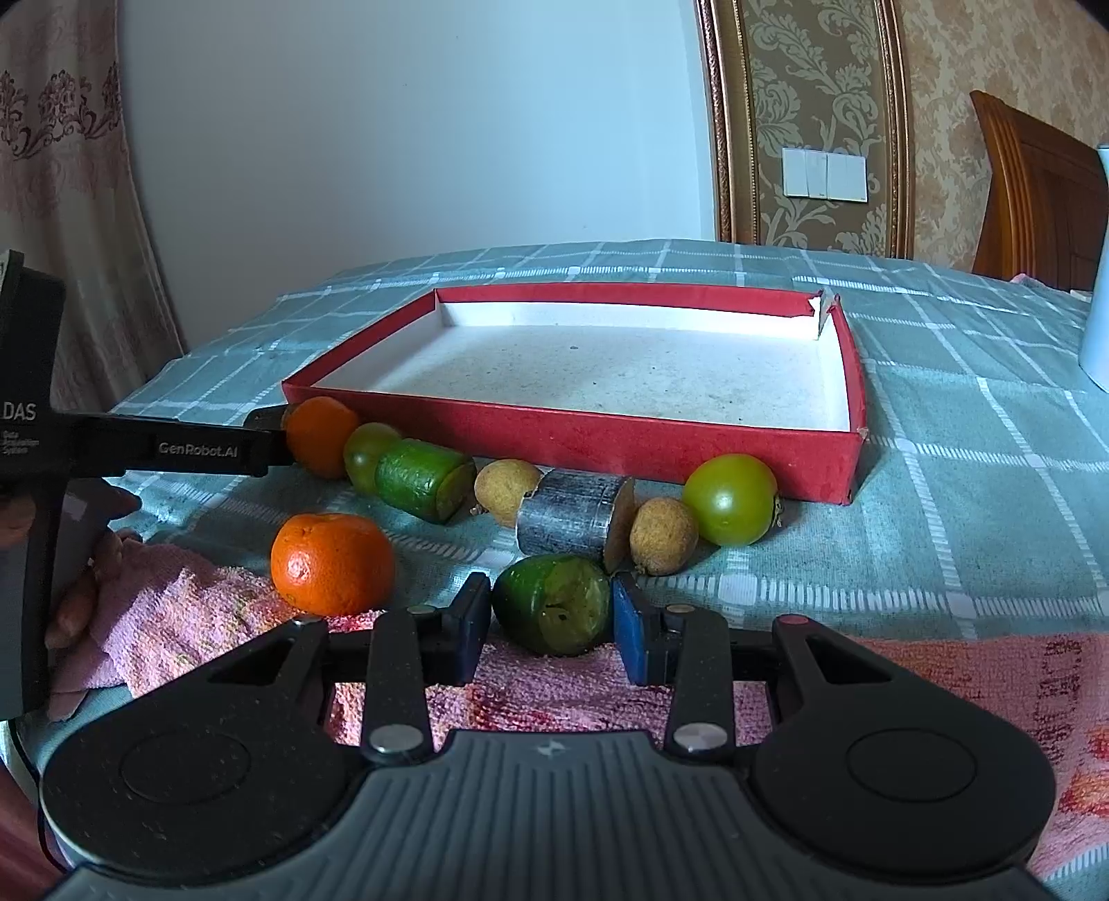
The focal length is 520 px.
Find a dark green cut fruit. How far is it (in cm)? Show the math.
Location: (554, 602)
Edges: (552, 554), (552, 655)
Size in pixels = 655 − 554 = 101 px
Real size ≈ 2.7 cm
Depth = focal length × real size ÷ size in pixels = 520 × 2.7 ÷ 101 = 13.9 cm
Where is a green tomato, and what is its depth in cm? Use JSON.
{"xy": [730, 500], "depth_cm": 17.1}
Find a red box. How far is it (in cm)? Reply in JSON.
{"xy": [588, 436], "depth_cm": 21.9}
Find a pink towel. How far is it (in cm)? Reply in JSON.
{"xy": [172, 609], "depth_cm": 15.4}
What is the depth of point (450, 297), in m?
0.427
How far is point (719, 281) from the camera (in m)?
0.473
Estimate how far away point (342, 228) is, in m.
0.931
